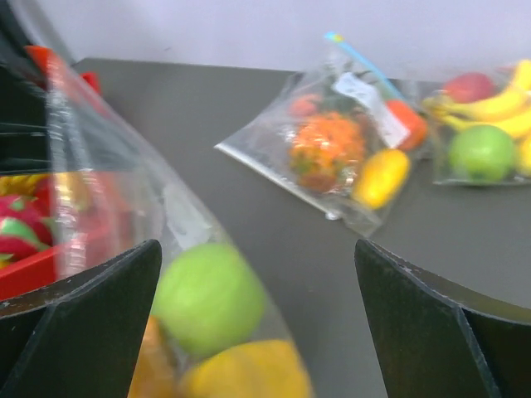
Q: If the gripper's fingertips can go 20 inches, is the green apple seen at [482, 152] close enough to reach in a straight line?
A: Yes.
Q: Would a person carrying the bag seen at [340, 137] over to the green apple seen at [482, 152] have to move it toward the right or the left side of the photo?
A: Right.
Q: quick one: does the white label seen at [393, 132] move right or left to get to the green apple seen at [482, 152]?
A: Right.
